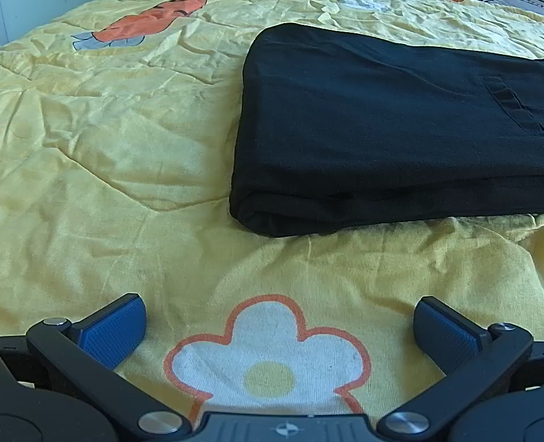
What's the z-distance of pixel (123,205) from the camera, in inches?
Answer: 8
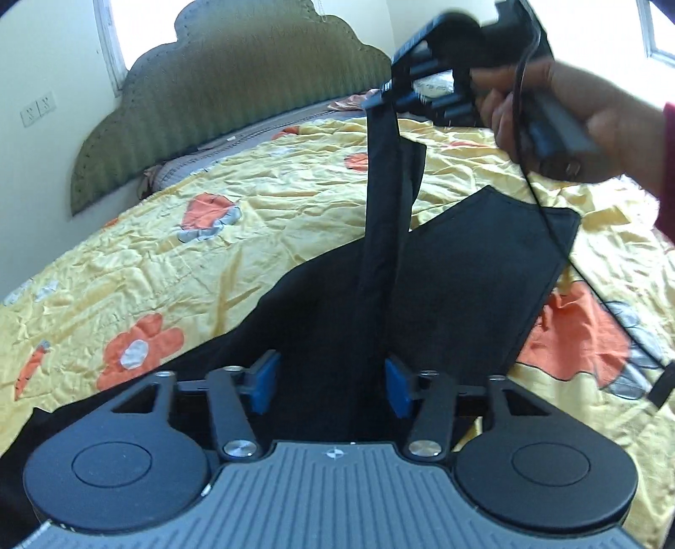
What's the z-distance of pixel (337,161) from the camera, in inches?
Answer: 20
